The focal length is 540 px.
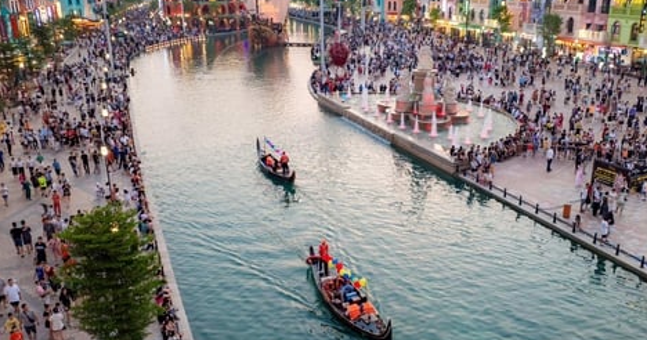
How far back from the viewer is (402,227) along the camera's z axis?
2661 centimetres

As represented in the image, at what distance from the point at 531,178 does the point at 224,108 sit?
30.7 metres

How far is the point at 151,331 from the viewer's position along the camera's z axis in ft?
59.9

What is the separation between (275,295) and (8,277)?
10165 mm

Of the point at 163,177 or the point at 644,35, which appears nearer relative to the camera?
the point at 163,177

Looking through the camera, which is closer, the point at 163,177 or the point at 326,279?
the point at 326,279

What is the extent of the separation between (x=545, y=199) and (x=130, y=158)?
954 inches

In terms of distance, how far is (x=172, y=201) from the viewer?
1217 inches

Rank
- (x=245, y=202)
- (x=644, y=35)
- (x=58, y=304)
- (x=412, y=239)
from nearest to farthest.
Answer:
(x=58, y=304)
(x=412, y=239)
(x=245, y=202)
(x=644, y=35)

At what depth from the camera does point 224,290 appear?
22.2 m

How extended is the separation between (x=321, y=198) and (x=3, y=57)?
111 ft

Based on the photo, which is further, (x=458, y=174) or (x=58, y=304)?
(x=458, y=174)

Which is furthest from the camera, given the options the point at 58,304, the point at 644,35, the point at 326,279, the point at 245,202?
the point at 644,35

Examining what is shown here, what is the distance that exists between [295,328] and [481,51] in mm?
66519

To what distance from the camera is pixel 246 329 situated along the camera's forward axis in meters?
19.7

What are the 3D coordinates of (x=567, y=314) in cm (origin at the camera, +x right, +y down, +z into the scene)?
(906, 536, 1982)

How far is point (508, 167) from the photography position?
32.8m

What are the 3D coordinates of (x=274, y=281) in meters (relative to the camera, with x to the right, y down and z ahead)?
(-2.01, 4.59, 22.53)

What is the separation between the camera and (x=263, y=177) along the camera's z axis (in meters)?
33.9

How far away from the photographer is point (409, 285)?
21.8 m

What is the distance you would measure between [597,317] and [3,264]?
23077mm

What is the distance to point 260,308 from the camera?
68.4ft

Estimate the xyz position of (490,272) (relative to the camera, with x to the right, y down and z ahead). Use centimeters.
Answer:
(702, 433, 2257)
